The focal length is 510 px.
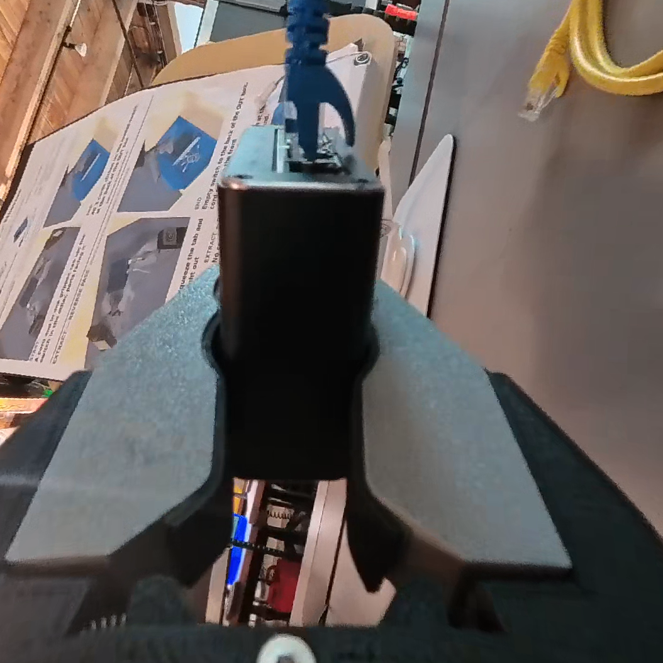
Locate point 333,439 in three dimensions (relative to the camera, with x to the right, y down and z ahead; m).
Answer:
(0.000, 0.021, 0.102)

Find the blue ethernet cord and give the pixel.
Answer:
[309,52]

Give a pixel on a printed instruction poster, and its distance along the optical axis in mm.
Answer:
[107, 229], 403 mm

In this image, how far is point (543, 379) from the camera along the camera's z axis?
211 millimetres

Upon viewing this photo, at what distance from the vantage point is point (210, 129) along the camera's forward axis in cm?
40.7

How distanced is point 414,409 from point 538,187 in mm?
206

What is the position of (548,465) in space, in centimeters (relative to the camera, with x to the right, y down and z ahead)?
(3.2, 2.0, 7.9)

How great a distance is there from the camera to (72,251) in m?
0.414

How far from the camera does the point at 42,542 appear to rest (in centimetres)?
6.3

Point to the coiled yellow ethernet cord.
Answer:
[594,26]

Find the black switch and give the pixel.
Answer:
(299, 255)

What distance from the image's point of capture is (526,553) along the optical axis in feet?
0.221

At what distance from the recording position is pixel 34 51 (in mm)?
4002

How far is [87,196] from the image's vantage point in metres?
0.438

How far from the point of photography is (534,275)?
9.34 inches
